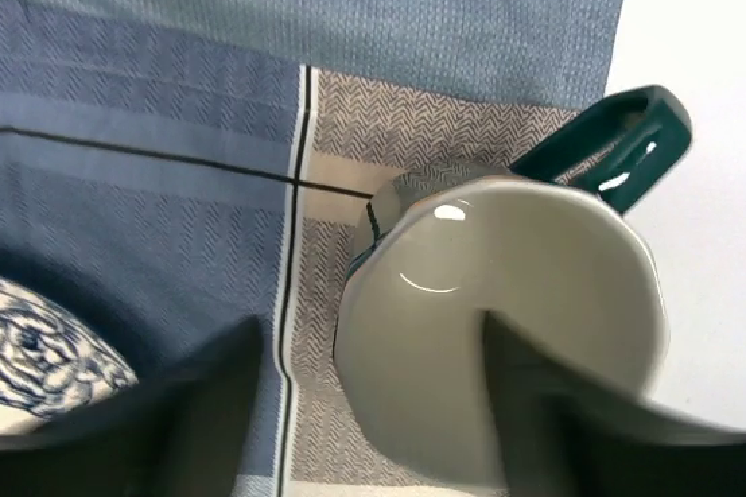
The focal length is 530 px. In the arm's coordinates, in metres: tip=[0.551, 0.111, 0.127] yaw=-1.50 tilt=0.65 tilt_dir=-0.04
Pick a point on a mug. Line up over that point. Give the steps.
Mug: at (458, 241)
Spot straight below the gripper: (363, 251)
Error right in the image ≈ 0.041 m
Error up in the image ≈ 0.004 m
Image right, in the arm's axes = (cos(yaw), sin(yaw)) = (cos(-1.50), sin(-1.50)) = (0.071, -0.997)
Image up, in the arm's axes = (-sin(yaw), cos(yaw)) = (0.997, 0.071)
Move = error right × image right + error up × image up = 0.041 × (0.071, -0.997) + 0.004 × (0.997, 0.071) = (0.007, -0.041) m
Target = tip + move = (0.551, 0.111) + (0.007, -0.041) = (0.558, 0.070) m
Distance to move = √(0.007² + (-0.041)²) = 0.042 m
Lined up to begin with (within 0.02 m)? 0.042 ≥ 0.02, so no
